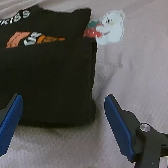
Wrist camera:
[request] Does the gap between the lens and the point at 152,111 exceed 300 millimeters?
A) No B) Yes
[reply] A) No
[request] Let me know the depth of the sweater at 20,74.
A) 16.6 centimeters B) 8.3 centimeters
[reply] A) 16.6 centimeters
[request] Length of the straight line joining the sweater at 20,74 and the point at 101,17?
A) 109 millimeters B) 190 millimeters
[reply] B) 190 millimeters
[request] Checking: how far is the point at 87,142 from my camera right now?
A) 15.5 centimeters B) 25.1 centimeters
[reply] A) 15.5 centimeters
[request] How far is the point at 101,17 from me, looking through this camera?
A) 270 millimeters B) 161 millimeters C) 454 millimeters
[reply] A) 270 millimeters
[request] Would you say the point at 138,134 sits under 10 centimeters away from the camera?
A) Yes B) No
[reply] A) Yes
